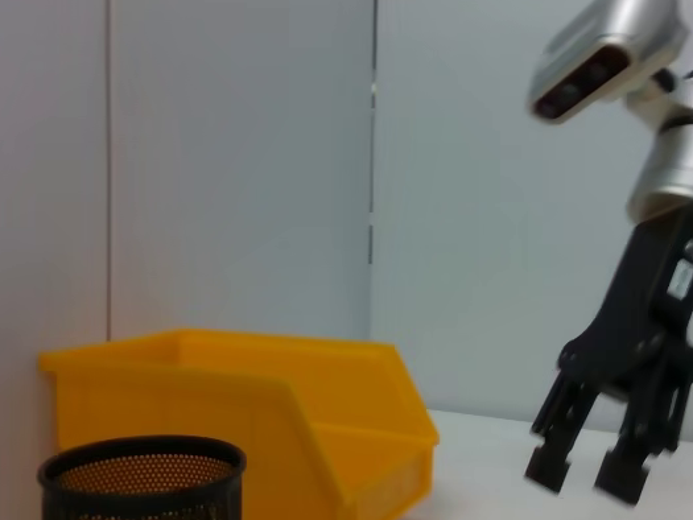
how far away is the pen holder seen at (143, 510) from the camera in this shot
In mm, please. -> 296 millimetres
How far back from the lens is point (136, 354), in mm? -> 570 millimetres
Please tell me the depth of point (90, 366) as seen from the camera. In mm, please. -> 490 millimetres
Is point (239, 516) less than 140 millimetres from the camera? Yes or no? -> no
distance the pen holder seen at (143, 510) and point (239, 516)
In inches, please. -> 2.0 inches
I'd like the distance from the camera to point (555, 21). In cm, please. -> 80.5 centimetres
